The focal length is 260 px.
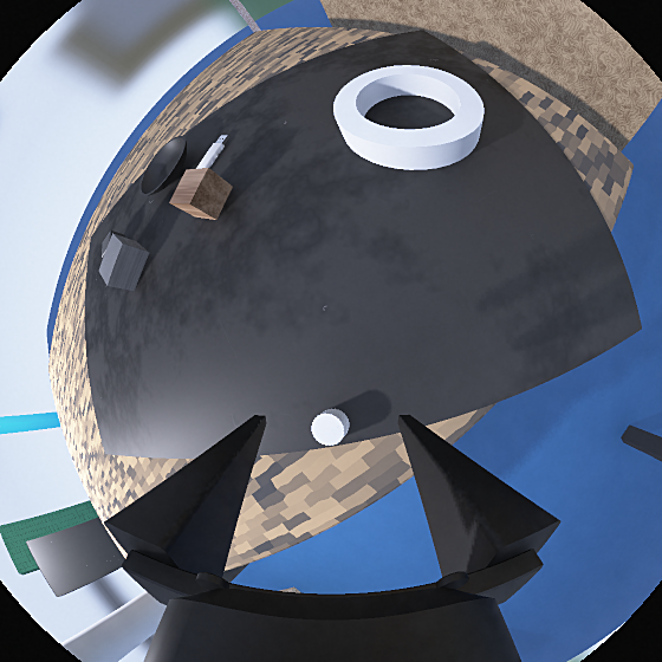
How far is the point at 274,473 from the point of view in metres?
0.17

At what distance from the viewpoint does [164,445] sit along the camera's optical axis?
20.3cm

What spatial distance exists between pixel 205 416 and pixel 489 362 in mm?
208

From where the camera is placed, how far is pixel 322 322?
6.23 inches

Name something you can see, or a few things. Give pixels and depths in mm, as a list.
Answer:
- plug (213, 151): 199 mm
- cap (330, 427): 140 mm
- bowl (164, 167): 234 mm
- block (201, 193): 167 mm

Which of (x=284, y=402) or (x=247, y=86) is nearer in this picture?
(x=284, y=402)

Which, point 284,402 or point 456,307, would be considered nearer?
point 456,307

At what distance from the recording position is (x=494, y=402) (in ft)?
0.40

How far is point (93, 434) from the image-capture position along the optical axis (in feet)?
0.91

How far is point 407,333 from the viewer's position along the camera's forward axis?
142 mm

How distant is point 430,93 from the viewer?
0.447ft

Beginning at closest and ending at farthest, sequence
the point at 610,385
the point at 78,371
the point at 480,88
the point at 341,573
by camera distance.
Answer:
the point at 480,88
the point at 78,371
the point at 610,385
the point at 341,573

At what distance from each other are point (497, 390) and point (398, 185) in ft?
0.47

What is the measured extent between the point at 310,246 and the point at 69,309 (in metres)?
0.57

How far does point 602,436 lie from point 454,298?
1.36 metres

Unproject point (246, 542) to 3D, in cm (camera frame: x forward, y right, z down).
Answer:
(17.2, -7.7, 19.3)

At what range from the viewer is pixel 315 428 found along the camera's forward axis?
0.14 meters

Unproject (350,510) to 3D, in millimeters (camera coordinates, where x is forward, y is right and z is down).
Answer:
(146, 13, 122)
